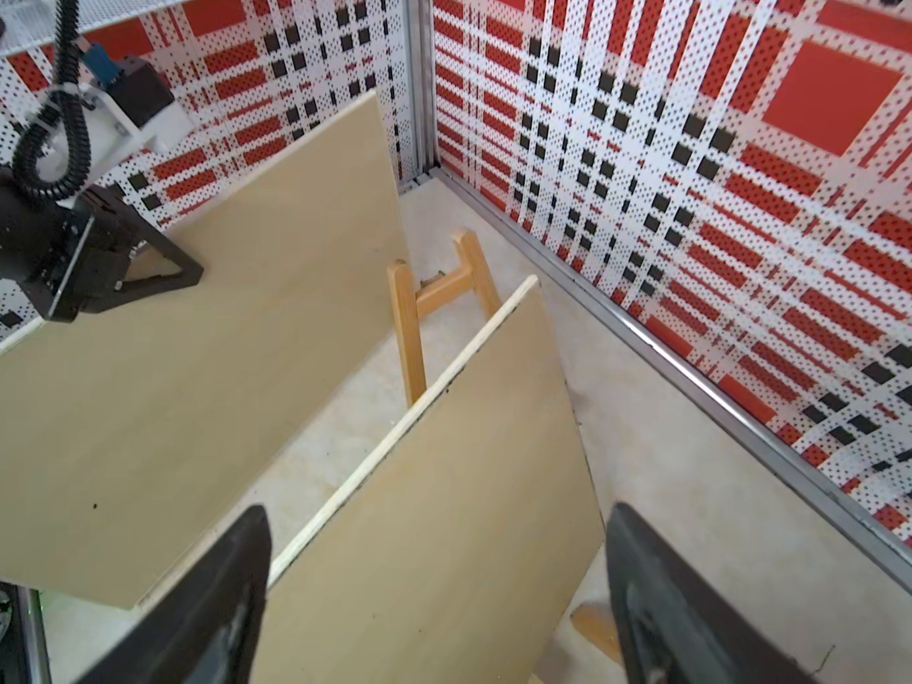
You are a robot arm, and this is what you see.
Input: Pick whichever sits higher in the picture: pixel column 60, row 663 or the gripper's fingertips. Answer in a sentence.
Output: The gripper's fingertips are higher in the picture.
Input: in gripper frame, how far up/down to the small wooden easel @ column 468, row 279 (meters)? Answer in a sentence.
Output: Move the gripper 0.095 meters down.
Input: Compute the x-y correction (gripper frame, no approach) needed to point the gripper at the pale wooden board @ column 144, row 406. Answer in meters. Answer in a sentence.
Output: Shift 0.240 meters left and 0.160 meters down.
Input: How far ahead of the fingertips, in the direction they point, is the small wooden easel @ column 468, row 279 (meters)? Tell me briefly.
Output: 0.311 meters along the approach axis.
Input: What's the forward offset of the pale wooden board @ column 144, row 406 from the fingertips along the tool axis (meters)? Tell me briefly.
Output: Roughly 0.220 meters.
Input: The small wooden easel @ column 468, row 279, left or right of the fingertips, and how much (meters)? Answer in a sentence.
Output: That's 0.032 meters right.
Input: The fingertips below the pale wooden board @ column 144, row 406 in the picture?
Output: Yes.
